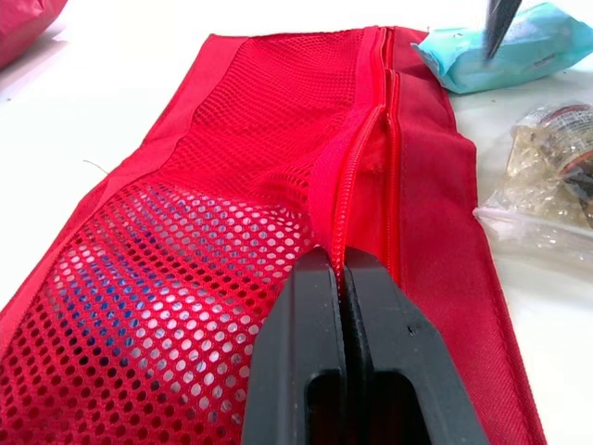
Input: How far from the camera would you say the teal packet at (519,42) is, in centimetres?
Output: Looks like 21.1 cm.
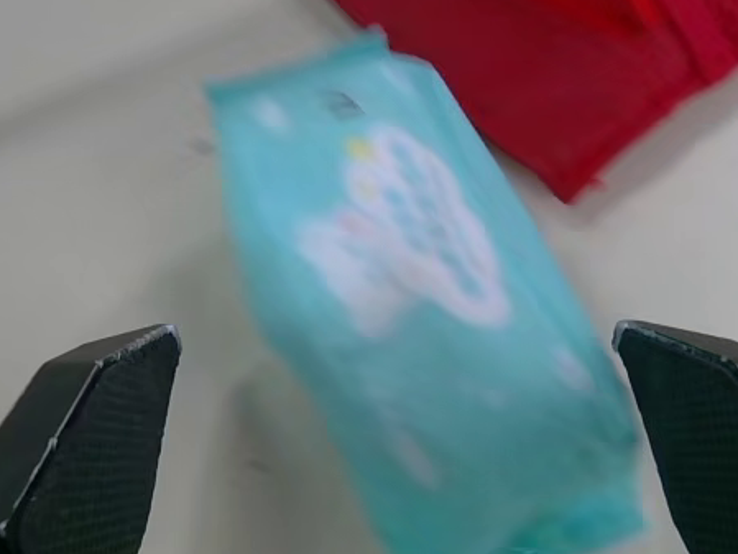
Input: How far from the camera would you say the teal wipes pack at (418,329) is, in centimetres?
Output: Looks like 9.6 cm.
